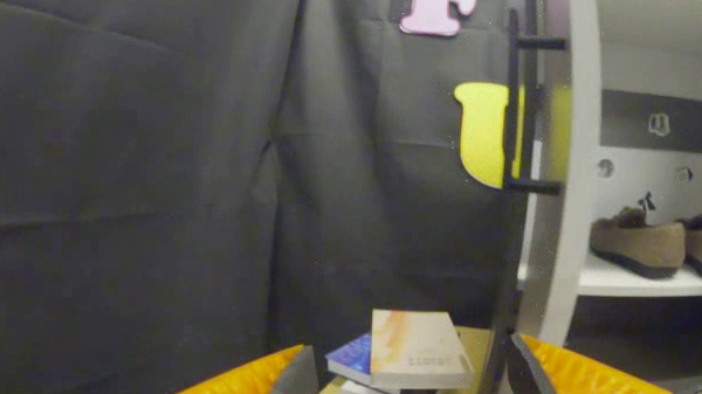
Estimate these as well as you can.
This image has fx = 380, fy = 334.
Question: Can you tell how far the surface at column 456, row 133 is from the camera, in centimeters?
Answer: 100 cm

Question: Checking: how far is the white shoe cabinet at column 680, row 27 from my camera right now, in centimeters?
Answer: 38 cm

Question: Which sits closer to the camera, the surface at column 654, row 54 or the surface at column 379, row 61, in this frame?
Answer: the surface at column 654, row 54

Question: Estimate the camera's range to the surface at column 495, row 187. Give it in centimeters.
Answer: 98 cm

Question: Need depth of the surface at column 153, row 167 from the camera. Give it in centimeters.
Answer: 73 cm

